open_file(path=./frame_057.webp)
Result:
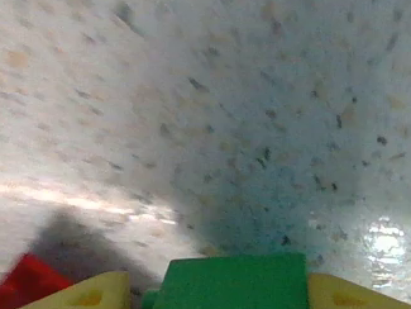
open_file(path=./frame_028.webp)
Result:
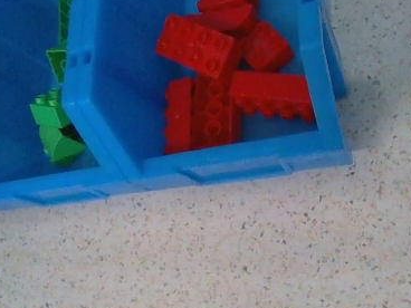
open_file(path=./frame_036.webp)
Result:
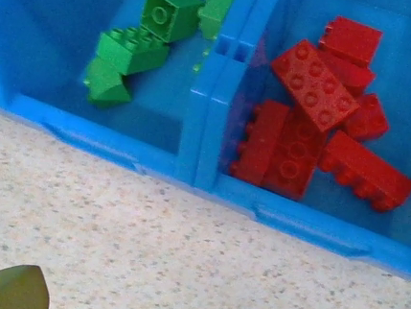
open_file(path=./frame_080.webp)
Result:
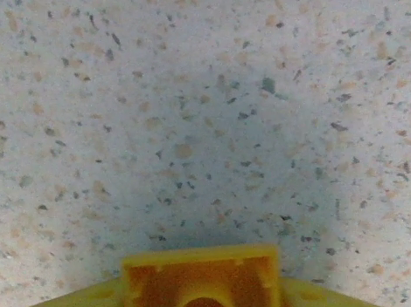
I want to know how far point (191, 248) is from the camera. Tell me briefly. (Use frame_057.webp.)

I'd estimate 4.7 in.

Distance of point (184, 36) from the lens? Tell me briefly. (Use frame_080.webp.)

3.3 in.

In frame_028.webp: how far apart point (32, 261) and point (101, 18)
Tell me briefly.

They're about 9.3 in apart.

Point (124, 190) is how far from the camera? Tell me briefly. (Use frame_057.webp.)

It's 4.6 in away.

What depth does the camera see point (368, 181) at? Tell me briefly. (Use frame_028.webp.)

Its depth is about 11.5 in.

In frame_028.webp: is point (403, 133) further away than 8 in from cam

yes

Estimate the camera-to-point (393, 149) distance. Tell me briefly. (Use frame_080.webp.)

The camera is 3.5 in from point (393, 149).

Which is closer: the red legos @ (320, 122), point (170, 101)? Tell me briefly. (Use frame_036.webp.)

The red legos @ (320, 122) is closer.

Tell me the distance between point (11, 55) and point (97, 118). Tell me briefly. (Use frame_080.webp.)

It comes to 1.0 in.

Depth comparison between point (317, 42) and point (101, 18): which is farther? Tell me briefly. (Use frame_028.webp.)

Point (101, 18).

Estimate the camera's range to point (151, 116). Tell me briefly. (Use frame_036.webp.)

12.2 in.

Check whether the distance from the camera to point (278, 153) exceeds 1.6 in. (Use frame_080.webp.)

yes

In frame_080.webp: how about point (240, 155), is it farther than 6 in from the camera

no

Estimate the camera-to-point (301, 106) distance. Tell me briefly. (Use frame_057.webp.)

4.1 in or so.

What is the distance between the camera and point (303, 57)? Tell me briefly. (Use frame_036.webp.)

10.3 in.

